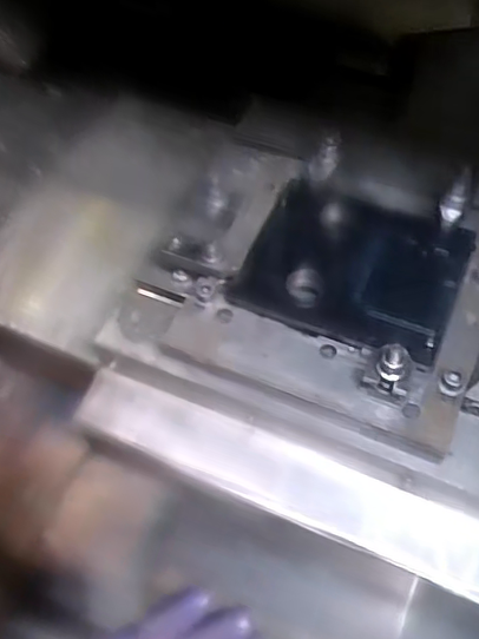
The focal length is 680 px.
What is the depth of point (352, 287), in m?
0.827
